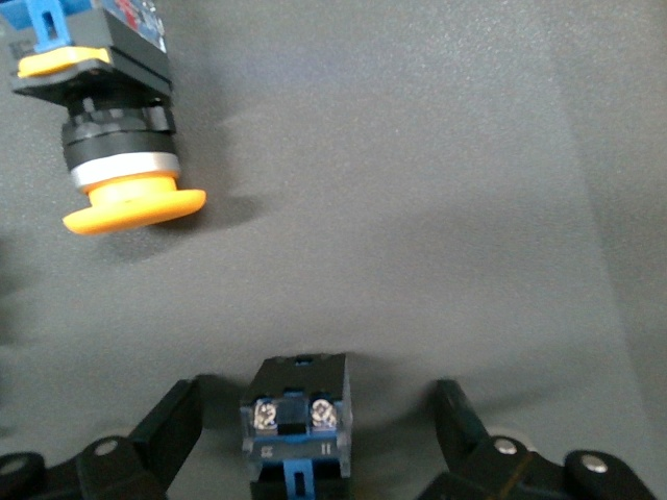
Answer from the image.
For this image, determine the depth of the blue-based switch near 296,427. (in centimeters) Reply in plain English.
Its depth is about 11.4 cm.
Compute the depth of the yellow-capped button near 109,135 in camera coordinates. (in centimeters) Reply in plain English.
Depth: 10.6 cm.
Which object has the greater depth, point 120,135 or point 238,231? Reply in plain English.
Point 238,231 is the more distant one.
How far away does point 130,319 sit from the point where this was shot in centimeters? Reply in plain English.
Around 14.7 cm.
How far back from the lens is point 256,461 in centimeters? Reply in plain English.
About 11.4 cm.
